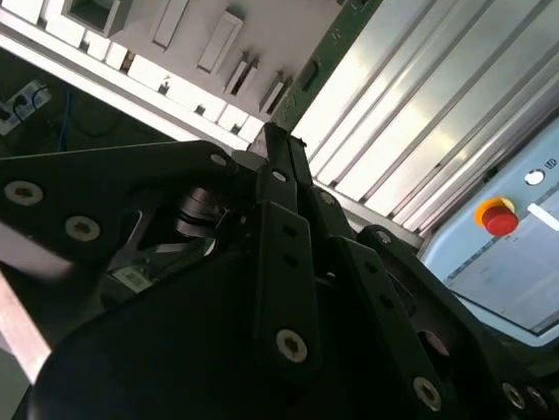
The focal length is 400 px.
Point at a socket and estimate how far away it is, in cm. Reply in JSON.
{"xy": [24, 109], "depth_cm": 127.8}
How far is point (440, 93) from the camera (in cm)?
37.3
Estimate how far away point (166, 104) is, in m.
0.392
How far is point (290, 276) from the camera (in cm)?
8.0
